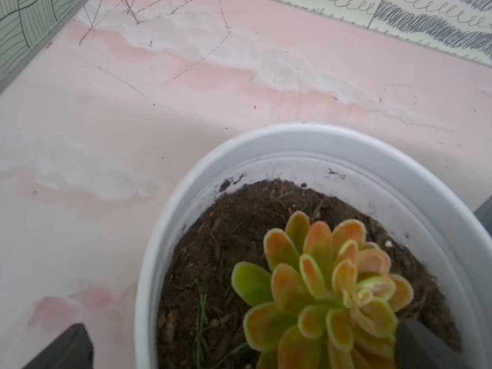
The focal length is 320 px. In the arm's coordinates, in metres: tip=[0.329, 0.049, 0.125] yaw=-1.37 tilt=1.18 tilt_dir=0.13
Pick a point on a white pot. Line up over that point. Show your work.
White pot: at (347, 165)
Where the gripper would land: (236, 350)
Offset right in the picture ≈ 0.052 m
Offset up in the picture ≈ 0.074 m
Picture right, in the arm's axes = (cos(yaw), sin(yaw)) = (cos(-1.37), sin(-1.37)) = (0.199, -0.980)
Picture up, in the arm's axes = (-sin(yaw), cos(yaw)) = (0.980, 0.199)
Move = offset right × picture right + offset up × picture up = 0.052 × (0.199, -0.980) + 0.074 × (0.980, 0.199) = (0.083, -0.036) m
New position = tip + move = (0.329, 0.049) + (0.083, -0.036) = (0.412, 0.013) m
Length of the move = √(0.083² + (-0.036)²) = 0.090 m
Already lined up (within 0.02 m)? 0.090 ≥ 0.02, so no
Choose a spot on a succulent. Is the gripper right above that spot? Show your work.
Succulent: at (328, 298)
Where the gripper would land: (236, 350)
Offset right in the picture ≈ 0.026 m
Offset up in the picture ≈ 0.010 m
Picture right, in the arm's axes = (cos(yaw), sin(yaw)) = (cos(-1.37), sin(-1.37)) = (0.199, -0.980)
Picture up, in the arm's axes = (-sin(yaw), cos(yaw)) = (0.980, 0.199)
Move = offset right × picture right + offset up × picture up = 0.026 × (0.199, -0.980) + 0.010 × (0.980, 0.199) = (0.015, -0.023) m
New position = tip + move = (0.329, 0.049) + (0.015, -0.023) = (0.344, 0.026) m
Length of the move = √(0.015² + (-0.023)²) = 0.027 m
Lined up (within 0.02 m)? 0.027 ≥ 0.02, so no
